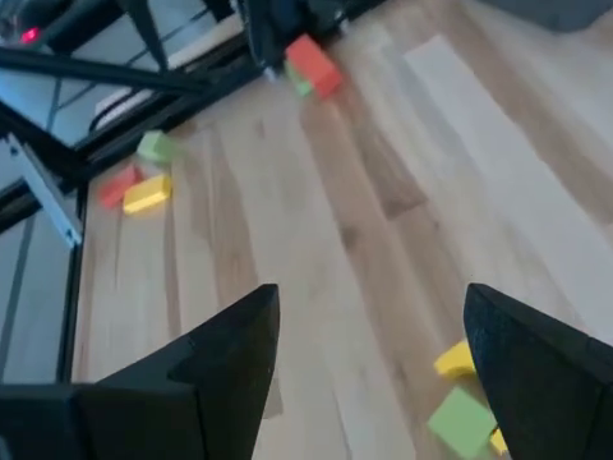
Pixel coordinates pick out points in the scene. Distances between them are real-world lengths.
How long would a straight line from pixel (266,313) to pixel (424,146) be?
Answer: Straight line: 0.322 m.
Please tell me the depth of pixel (266,313) as seen from the camera.
Answer: It's roughly 0.090 m from the lens.
Guess how far pixel (37,202) is from the lens.
Answer: Its depth is about 0.634 m.
how much behind pixel (424,146) is pixel (45,317)
Answer: Something like 0.138 m.
Give me the depth of pixel (376,106).
Answer: 0.427 m.
What is the distance between the camera and pixel (291,300)?
Answer: Approximately 0.364 m.
From where this photo was taken, how far away is pixel (50,312)?
Answer: Around 0.514 m.
